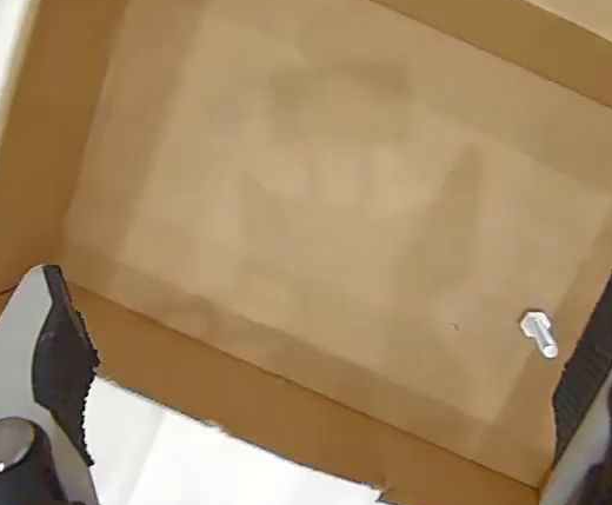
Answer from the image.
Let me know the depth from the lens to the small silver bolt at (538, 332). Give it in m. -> 0.282 m
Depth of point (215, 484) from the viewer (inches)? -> 14.0 in
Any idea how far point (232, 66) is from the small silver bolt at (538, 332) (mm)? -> 208 mm
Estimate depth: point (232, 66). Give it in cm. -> 28.8 cm
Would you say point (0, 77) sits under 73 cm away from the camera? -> Yes
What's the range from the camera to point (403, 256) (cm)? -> 29.4 cm
